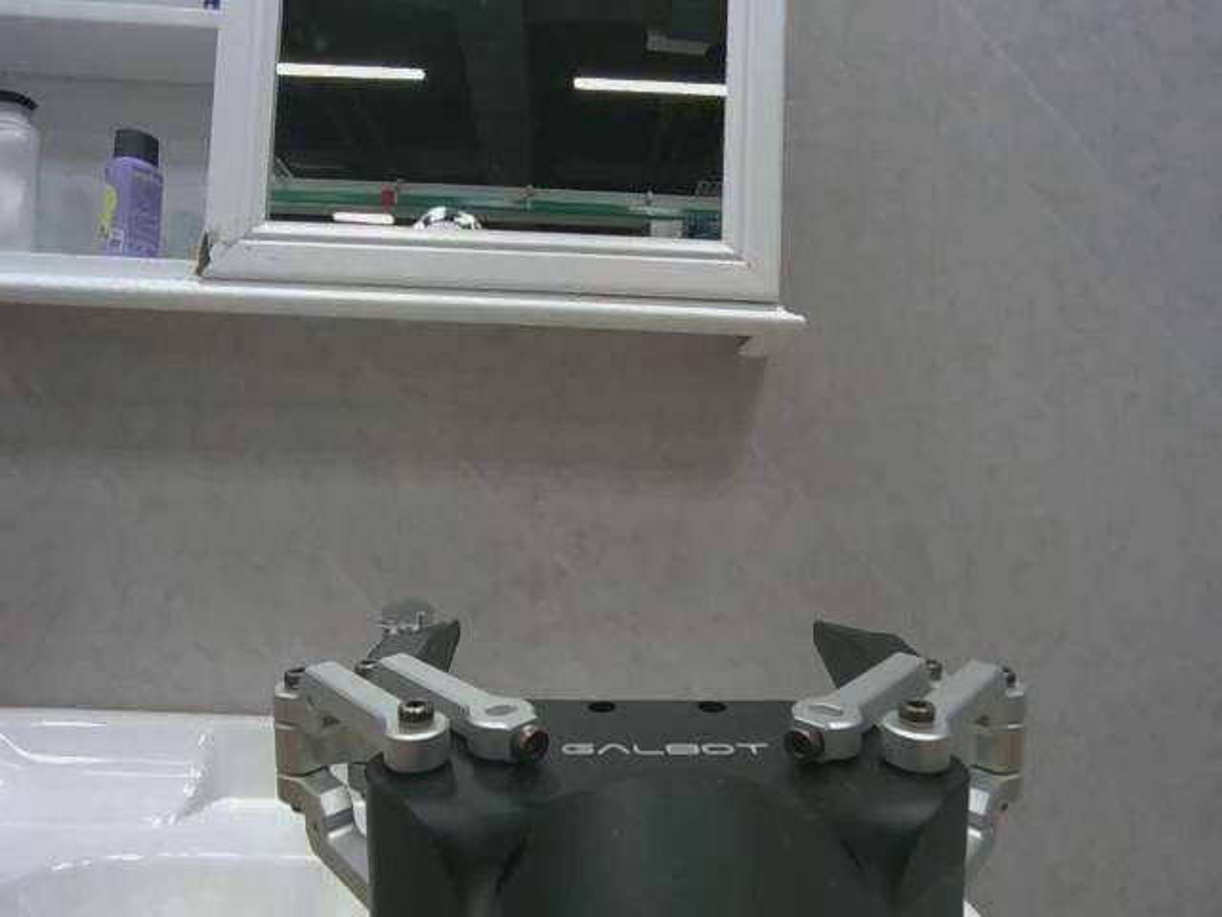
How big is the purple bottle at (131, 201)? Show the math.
Real size: about 11.3 cm
Edges: (128, 254), (137, 130)
Size in pixels = sqrt((137 - 128)^2 + (254 - 130)^2) = 124 px
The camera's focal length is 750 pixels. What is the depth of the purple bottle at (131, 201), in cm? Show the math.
Distance = focal length * real size / size in pixels = 750 * 11.3 / 124 = 68.3 cm
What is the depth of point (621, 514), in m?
0.718
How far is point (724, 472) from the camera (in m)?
0.721
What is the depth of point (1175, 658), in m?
0.724
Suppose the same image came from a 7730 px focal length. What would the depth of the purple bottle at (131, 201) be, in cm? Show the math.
Distance = focal length * real size / size in pixels = 7730 * 11.3 / 124 = 704.4 cm
